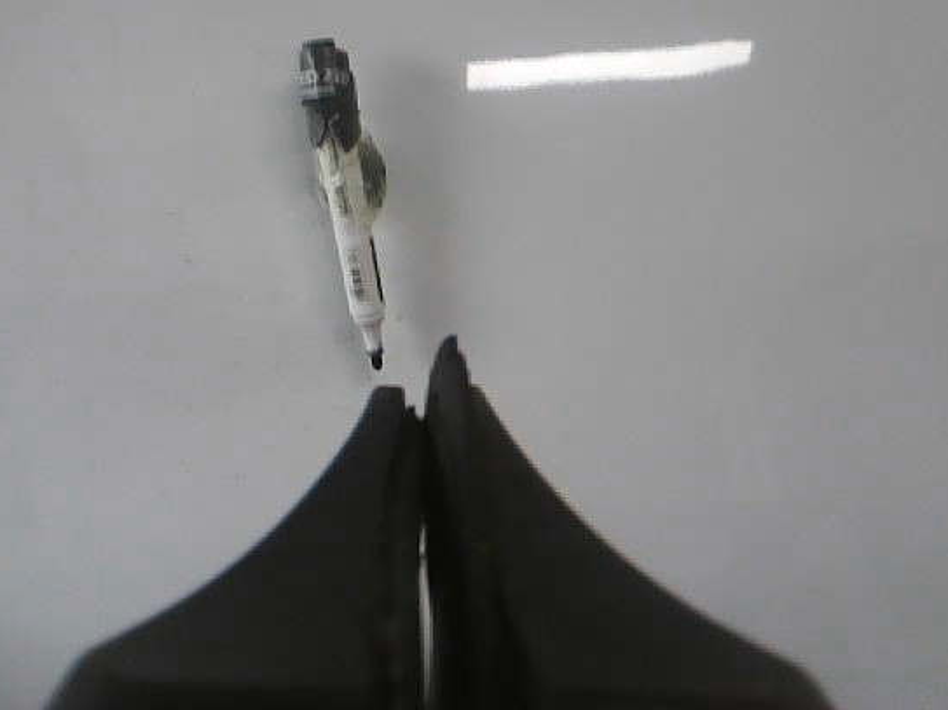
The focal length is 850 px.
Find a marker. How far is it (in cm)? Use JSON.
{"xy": [350, 161], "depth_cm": 33.3}
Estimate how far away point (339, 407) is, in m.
0.37
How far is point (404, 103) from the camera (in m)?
0.35
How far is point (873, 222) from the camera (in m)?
0.37
